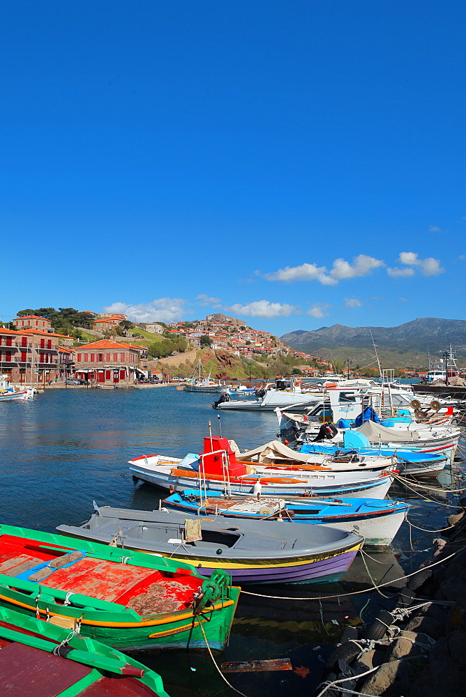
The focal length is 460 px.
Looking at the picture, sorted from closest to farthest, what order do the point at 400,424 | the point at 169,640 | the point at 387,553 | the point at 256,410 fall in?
the point at 169,640 < the point at 387,553 < the point at 400,424 < the point at 256,410

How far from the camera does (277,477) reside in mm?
16516

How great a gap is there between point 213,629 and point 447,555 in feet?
20.6

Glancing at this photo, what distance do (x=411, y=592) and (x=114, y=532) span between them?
7046 millimetres

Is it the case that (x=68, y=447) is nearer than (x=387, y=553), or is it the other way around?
(x=387, y=553)

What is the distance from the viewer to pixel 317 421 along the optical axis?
34.6 m

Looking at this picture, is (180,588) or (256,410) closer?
(180,588)

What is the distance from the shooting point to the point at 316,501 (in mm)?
14641

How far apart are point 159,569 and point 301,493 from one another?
7052 mm

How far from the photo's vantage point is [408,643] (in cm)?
654

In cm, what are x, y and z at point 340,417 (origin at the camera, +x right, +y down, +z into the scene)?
(814, 524, 3450)

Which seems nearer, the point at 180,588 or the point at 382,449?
the point at 180,588

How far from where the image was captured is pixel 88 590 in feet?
27.3

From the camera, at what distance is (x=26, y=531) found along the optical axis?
10.8 metres

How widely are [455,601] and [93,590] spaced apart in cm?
634

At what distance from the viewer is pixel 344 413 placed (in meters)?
34.7

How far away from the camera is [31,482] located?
70.7 feet

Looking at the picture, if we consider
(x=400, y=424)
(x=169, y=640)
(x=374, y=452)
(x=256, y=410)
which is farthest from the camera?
(x=256, y=410)

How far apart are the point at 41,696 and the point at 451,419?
3325 cm

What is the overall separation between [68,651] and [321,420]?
2991 cm

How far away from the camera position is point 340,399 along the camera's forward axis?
37.5 m

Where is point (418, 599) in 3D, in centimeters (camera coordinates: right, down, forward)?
(357, 484, 878)

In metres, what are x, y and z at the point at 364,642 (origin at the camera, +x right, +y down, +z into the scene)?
(2.14, 4.79, 7.45)
